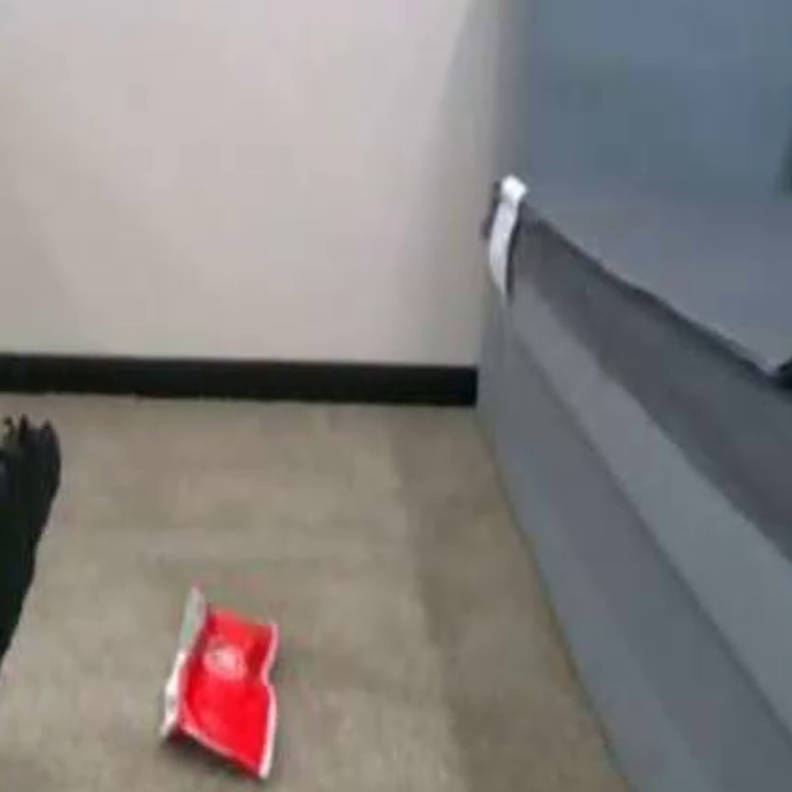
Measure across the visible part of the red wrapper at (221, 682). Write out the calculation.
Actual span ≈ 9.2 cm
Edges: (173, 670), (274, 695)
Span in pixels = √((274 − 173)² + (695 − 670)²) = 104 px
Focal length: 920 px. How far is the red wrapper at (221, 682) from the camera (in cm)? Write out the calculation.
Distance from the camera = focal length × actual span ÷ span in pixels = 920 × 9.2 ÷ 104 = 81.4 cm
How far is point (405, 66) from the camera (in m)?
1.296
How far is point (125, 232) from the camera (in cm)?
132.5
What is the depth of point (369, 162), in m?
1.329
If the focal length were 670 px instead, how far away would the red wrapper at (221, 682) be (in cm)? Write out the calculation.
Distance from the camera = focal length × actual span ÷ span in pixels = 670 × 9.2 ÷ 104 = 59.3 cm
